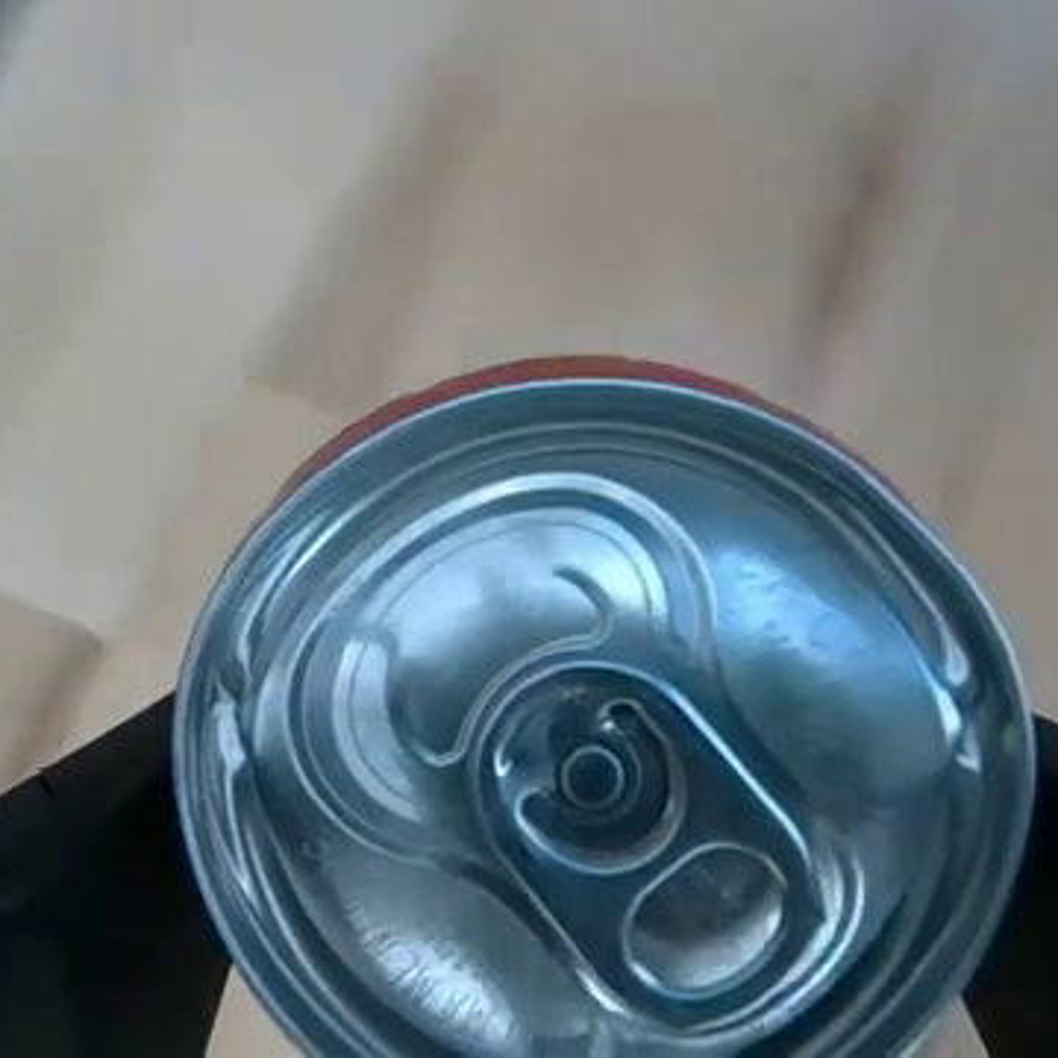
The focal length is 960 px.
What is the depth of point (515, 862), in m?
0.07
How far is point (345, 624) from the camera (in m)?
0.07
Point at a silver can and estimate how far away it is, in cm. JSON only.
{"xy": [603, 718], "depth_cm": 7.4}
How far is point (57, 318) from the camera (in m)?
0.23
